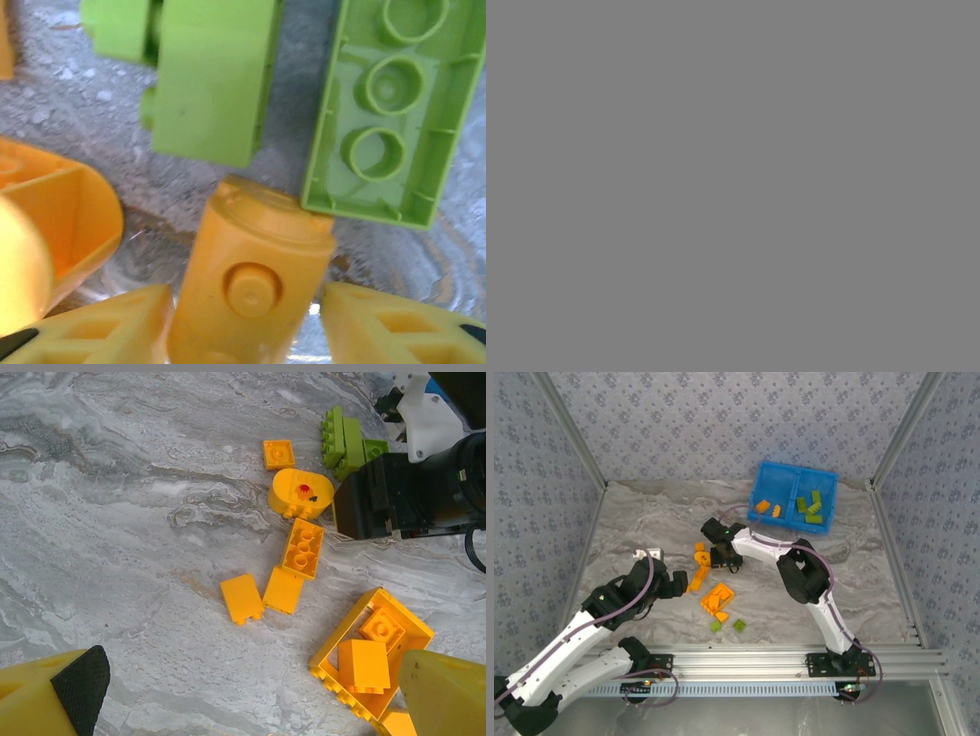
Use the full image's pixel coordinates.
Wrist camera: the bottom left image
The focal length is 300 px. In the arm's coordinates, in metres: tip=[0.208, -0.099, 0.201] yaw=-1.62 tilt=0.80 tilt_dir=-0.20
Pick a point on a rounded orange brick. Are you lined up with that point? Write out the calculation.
Rounded orange brick: at (301, 493)
Spot straight below the gripper: (220, 662)
Error right in the picture ≈ 0.074 m
Error up in the picture ≈ 0.159 m
Picture right, in the arm's axes = (cos(yaw), sin(yaw)) = (cos(-1.62), sin(-1.62)) = (-0.049, -0.999)
Picture up, in the arm's axes = (-sin(yaw), cos(yaw)) = (0.999, -0.049)
Move = error right × picture right + error up × picture up = 0.074 × (-0.049, -0.999) + 0.159 × (0.999, -0.049) = (0.155, -0.082) m
Target = tip + move = (0.208, -0.099) + (0.155, -0.082) = (0.363, -0.181) m
Distance to move = √(0.155² + (-0.082)²) = 0.175 m
Lined up (within 0.02 m)? 0.175 ≥ 0.02, so no
